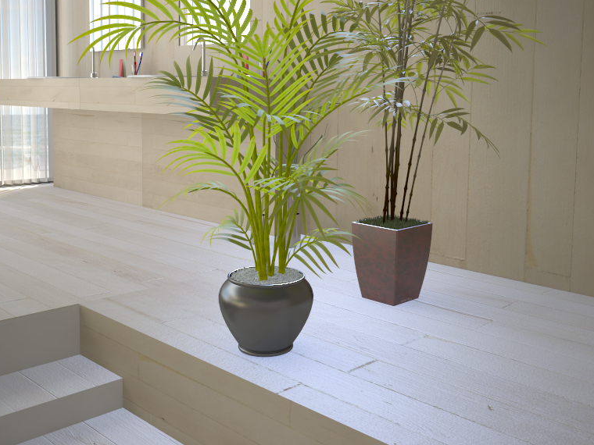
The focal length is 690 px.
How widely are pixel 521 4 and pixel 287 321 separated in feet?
5.04

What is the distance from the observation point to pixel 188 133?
3890 mm

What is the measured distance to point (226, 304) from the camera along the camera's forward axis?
185 cm

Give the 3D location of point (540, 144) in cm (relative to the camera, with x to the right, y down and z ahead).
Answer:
(91, -29, 253)

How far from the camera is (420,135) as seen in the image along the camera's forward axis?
2.91m

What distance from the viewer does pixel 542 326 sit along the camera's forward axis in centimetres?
214

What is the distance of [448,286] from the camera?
258cm

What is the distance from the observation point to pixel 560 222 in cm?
251

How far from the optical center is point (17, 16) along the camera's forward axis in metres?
4.85

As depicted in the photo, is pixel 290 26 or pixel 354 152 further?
pixel 354 152

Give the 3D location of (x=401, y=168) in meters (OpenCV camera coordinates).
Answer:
(0.46, -0.24, 3.01)

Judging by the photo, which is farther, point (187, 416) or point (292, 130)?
point (187, 416)

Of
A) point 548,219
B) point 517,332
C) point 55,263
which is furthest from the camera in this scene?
point 55,263

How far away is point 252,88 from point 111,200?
10.0 feet

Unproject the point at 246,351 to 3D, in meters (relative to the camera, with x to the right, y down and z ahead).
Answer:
(-0.13, 0.34, 1.89)

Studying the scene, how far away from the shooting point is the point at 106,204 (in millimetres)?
4369

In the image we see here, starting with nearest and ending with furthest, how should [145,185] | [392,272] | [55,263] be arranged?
[392,272]
[55,263]
[145,185]

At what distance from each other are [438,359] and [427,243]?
592 mm

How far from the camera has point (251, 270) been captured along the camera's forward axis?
1952mm

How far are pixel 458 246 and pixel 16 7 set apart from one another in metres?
3.68

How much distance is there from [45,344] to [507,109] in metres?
1.83

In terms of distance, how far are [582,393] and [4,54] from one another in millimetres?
4506
